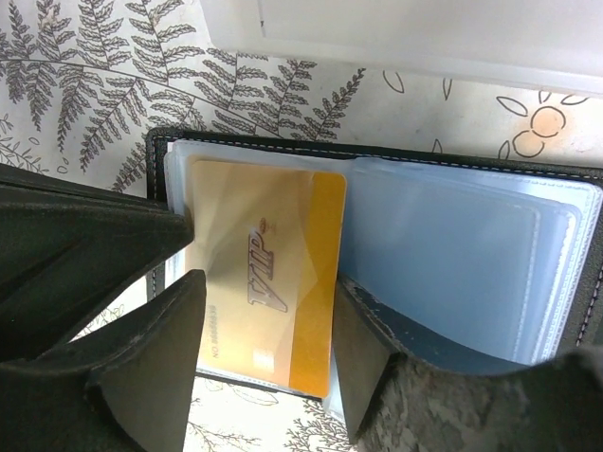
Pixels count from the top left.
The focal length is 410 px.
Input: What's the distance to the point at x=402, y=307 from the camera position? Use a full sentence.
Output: The camera sees the point at x=402, y=307 at a depth of 13.6cm.
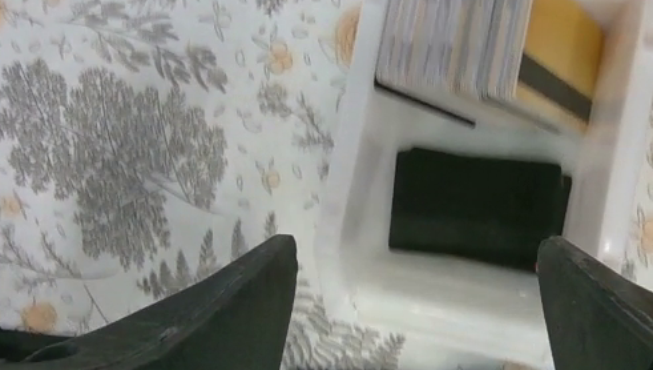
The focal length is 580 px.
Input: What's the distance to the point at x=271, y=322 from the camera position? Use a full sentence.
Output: The camera sees the point at x=271, y=322 at a depth of 12.8cm.
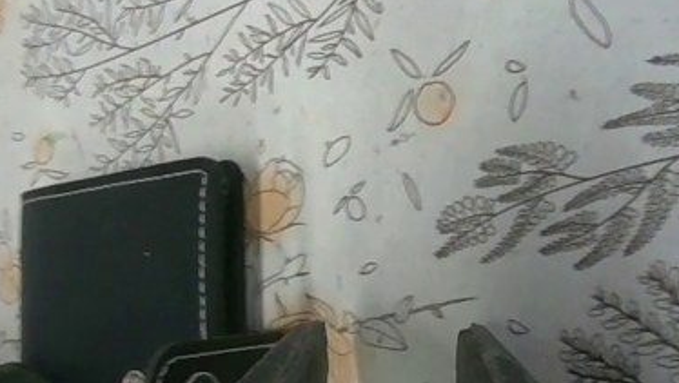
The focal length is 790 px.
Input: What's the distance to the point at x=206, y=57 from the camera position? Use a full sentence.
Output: The camera sees the point at x=206, y=57 at a depth of 20.2cm.
